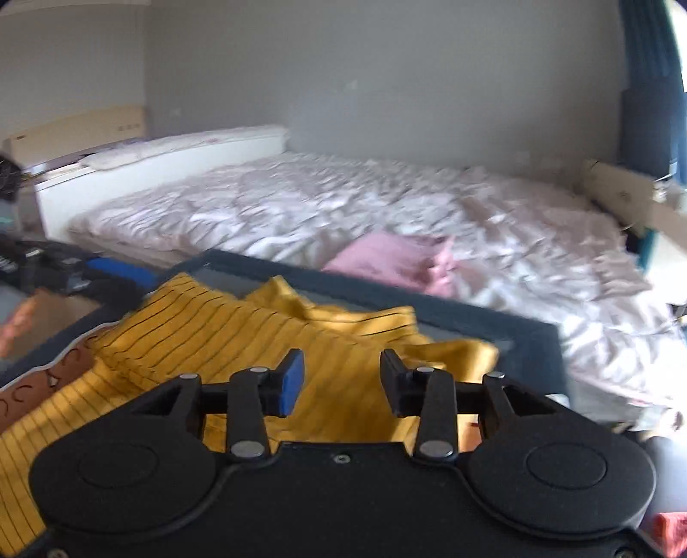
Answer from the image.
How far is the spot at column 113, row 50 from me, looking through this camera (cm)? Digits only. 200.6
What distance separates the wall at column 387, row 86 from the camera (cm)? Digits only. 174.7
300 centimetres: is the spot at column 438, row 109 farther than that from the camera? nope
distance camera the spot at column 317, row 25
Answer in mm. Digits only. 1708
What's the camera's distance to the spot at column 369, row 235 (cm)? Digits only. 51.5
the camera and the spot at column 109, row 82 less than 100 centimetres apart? nope
